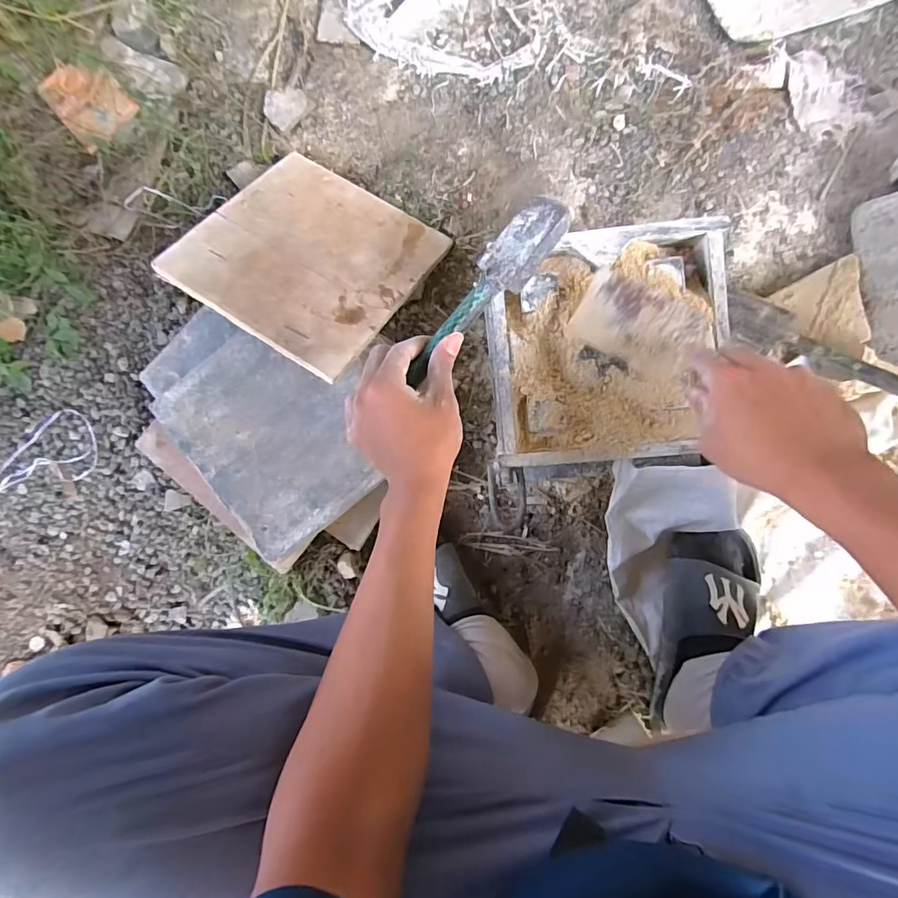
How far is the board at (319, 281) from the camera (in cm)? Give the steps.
Opposite edges: (153, 268), (451, 239)
Real size ~ 35.1 cm
Size in pixels = sqrt((451 - 153)**2 + (268 - 239)**2) = 299 px
Focal length ~ 490 px
Distance = focal length * real size / size in pixels = 490 * 35.1 / 299 = 57.5 cm
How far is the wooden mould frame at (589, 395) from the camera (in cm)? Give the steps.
Opposite edges: (607, 227), (607, 462)
Real size ~ 23.7 cm
Size in pixels = 462 - 227 = 235 px
Distance = focal length * real size / size in pixels = 490 * 23.7 / 235 = 49.4 cm
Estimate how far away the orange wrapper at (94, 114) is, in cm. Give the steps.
Opposite edges: (57, 66), (117, 133)
Real size ~ 11.6 cm
Size in pixels = sqrt((117 - 57)**2 + (133 - 66)**2) = 90 px
Distance = focal length * real size / size in pixels = 490 * 11.6 / 90 = 63.2 cm
